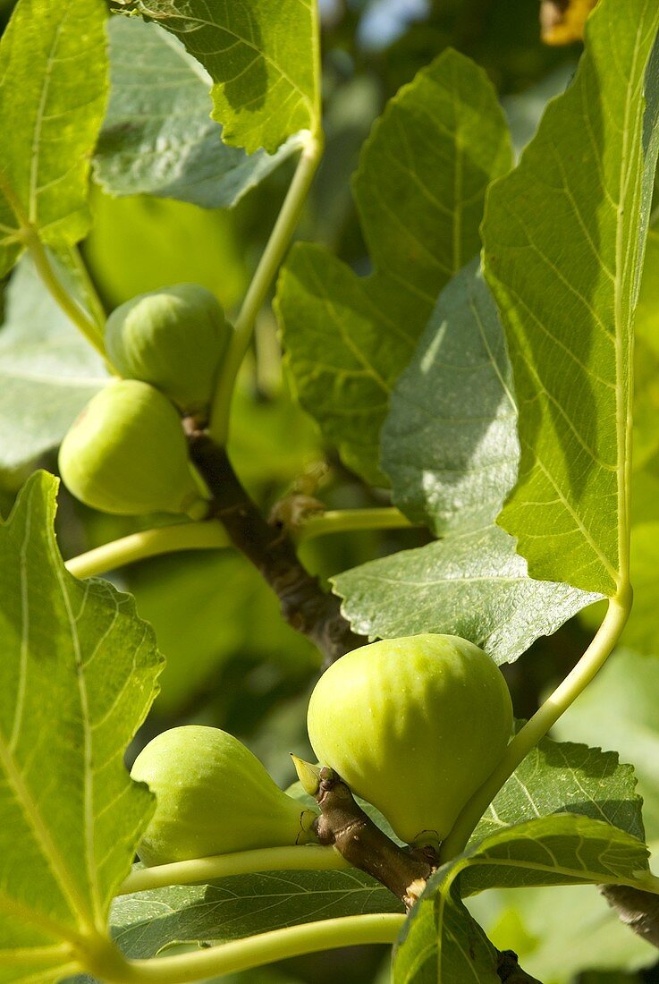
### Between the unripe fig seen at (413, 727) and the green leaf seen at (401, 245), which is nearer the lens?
The unripe fig, by the look of it.

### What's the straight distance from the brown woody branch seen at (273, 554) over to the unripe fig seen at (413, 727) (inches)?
Close to 4.2 in.

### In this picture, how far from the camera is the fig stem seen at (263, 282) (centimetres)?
About 43.4 cm.

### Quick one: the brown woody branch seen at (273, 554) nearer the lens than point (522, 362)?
no

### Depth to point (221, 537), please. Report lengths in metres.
About 0.428 m.

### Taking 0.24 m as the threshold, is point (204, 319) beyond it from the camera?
yes

